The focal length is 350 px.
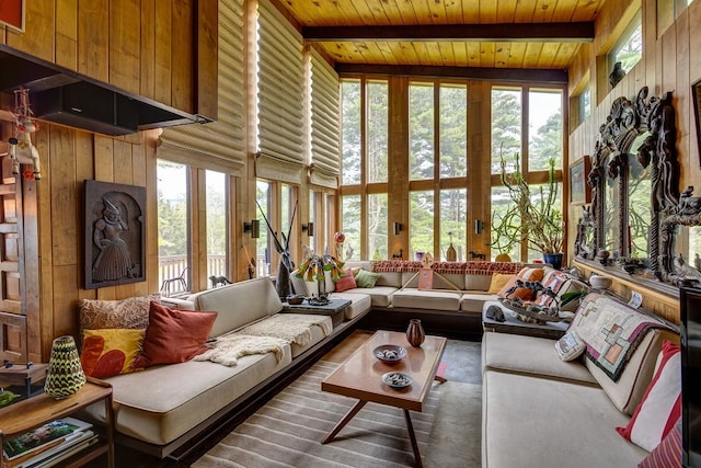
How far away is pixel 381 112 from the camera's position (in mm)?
6148

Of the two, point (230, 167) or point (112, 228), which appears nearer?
point (112, 228)

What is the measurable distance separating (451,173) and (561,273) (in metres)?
2.49

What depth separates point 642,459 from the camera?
1.39m

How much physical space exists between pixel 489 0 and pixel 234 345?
428 cm

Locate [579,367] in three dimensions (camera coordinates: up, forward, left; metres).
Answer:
(-0.88, 2.33, -1.51)

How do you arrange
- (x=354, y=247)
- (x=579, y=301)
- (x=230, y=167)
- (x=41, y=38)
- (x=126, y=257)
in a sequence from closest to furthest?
(x=41, y=38)
(x=126, y=257)
(x=579, y=301)
(x=230, y=167)
(x=354, y=247)

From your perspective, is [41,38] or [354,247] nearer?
[41,38]

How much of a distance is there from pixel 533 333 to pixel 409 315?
1980 millimetres

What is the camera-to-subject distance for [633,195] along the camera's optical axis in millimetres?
2941

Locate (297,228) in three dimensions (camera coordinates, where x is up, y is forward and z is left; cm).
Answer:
(8, 518, 78)

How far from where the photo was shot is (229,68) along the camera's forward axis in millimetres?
3723

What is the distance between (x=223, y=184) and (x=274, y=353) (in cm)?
207

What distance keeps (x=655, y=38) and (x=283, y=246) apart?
413cm

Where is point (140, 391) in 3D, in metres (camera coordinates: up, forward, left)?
(-0.86, 1.94, 1.15)

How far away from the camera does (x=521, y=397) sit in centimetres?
191

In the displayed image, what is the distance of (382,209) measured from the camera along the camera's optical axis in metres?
6.21

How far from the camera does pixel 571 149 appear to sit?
16.3 ft

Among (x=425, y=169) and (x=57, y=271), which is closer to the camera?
(x=57, y=271)

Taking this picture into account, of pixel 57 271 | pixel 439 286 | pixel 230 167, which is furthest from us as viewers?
pixel 439 286

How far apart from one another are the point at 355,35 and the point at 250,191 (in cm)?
264

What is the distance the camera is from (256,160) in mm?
4195

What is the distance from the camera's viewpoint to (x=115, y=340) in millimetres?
2230
